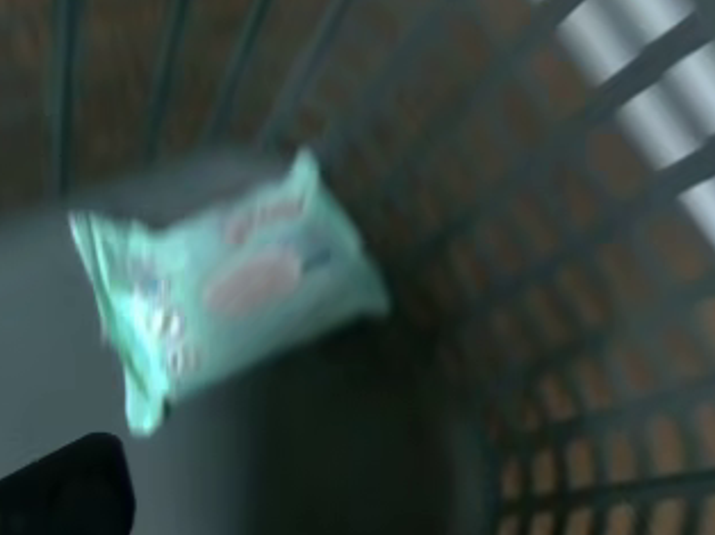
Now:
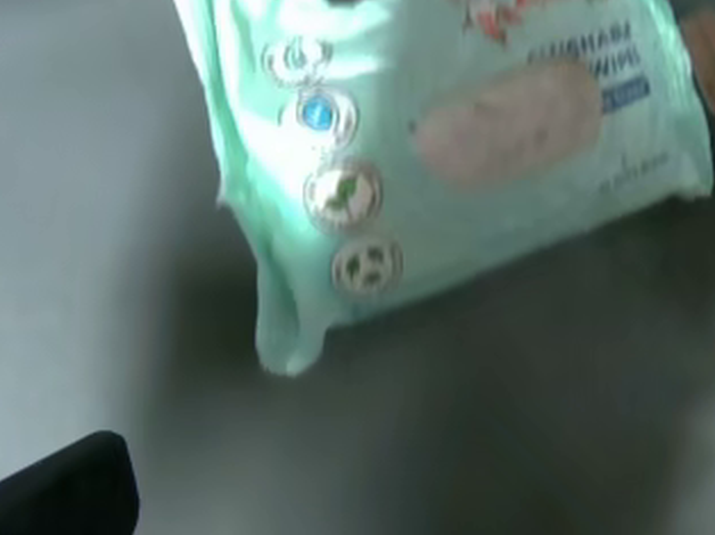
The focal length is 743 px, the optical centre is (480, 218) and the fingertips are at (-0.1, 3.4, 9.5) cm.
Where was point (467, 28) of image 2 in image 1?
[225, 238]
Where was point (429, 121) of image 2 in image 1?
[207, 285]
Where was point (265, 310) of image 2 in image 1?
[129, 394]
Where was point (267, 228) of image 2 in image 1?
[128, 349]
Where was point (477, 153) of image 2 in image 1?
[234, 298]
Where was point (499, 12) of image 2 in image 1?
[241, 228]
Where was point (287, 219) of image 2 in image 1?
[138, 341]
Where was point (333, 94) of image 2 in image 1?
[157, 277]
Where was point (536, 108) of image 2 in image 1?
[264, 273]
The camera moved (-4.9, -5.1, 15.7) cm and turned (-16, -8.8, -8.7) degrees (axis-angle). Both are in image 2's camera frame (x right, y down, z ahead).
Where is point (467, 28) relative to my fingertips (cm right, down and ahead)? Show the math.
In image 1: (225, 238)
Lens distortion: small
Without the rotation = (225, 238) rotated by (16, 8.8, 8.7) degrees = (356, -1)
Parallax in x = 356 − 467 = -111 px
Pixels from centre = 356 − 480 = -124 px
Depth = (focal length × move right − pixels from centre × move ahead) ÷ parallax = (743 × (-4.9) − (-124) × 15.7) ÷ (-111) = (-3640.7 − (-1946.8)) ÷ (-111) = -1693.9 ÷ (-111) = 15.3 cm
Right of the camera = (x − centre x) × depth ÷ focal length = (467 − 480) × 15.3 ÷ 743 = -0.3 cm
Down from the camera = (y − centre y) × depth ÷ focal length = (28 − 218) × 15.3 ÷ 743 = -3.9 cm
From the fingertips = (right, down, depth) − fingertips = (-0.3, -3.9, 15.3) − (-0.1, 3.4, 9.5) = (-0.2, -7.3, 5.8) cm
If I closed now, would that point be between the fingertips? no
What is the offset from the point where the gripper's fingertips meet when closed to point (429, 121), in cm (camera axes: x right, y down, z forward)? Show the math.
In image 1: (207, 285)
Lens distortion: small
Without the rotation = (207, 285) rotated by (16, 8.8, 8.7) degrees = (335, 45)
Parallax in x = 335 − 429 = -94 px
Pixels from centre = 335 − 480 = -145 px
Depth = (focal length × move right − pixels from centre × move ahead) ÷ parallax = (743 × (-4.9) − (-145) × 15.7) ÷ (-94) = (-3640.7 − (-2276.5)) ÷ (-94) = -1364.2 ÷ (-94) = 14.5 cm
Right of the camera = (x − centre x) × depth ÷ focal length = (429 − 480) × 14.5 ÷ 743 = -1.0 cm
Down from the camera = (y − centre y) × depth ÷ focal length = (121 − 218) × 14.5 ÷ 743 = -1.9 cm
From the fingertips = (right, down, depth) − fingertips = (-1.0, -1.9, 14.5) − (-0.1, 3.4, 9.5) = (-0.9, -5.3, 5.0) cm
If I closed now, would that point be between the fingertips? no
